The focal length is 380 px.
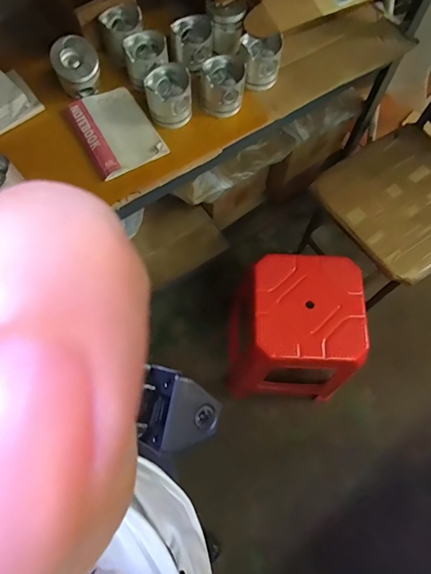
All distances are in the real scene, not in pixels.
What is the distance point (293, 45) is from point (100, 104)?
47.6cm

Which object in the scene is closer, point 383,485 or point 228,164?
point 228,164

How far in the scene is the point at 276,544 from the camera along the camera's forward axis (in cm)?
113.2

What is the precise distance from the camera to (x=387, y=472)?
4.208ft

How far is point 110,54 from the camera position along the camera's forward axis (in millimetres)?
846

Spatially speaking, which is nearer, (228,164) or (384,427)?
(228,164)

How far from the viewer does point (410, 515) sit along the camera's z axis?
118.1 centimetres

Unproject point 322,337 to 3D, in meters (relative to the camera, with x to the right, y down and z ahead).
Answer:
(0.252, 0.119, 0.903)

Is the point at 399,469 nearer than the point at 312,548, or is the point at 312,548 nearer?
the point at 312,548

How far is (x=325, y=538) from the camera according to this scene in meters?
1.182

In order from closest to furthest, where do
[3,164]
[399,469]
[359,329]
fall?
[3,164] < [359,329] < [399,469]

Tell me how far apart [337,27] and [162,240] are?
0.747 metres

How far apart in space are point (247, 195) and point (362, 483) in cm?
103.2

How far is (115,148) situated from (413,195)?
77.3 centimetres

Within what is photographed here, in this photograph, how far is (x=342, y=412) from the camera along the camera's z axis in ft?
4.571

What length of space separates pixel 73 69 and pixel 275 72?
422 mm

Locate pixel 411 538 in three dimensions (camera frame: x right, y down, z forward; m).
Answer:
(0.581, 0.748, 1.137)

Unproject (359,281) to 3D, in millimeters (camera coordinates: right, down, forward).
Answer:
(352, -13, 939)

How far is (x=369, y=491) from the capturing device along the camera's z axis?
125.6cm

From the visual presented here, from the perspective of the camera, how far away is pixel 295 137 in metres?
1.047

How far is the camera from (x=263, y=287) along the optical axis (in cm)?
93.9

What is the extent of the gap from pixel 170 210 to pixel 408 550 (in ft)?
4.125

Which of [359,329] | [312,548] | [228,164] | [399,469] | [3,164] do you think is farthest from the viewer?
[399,469]
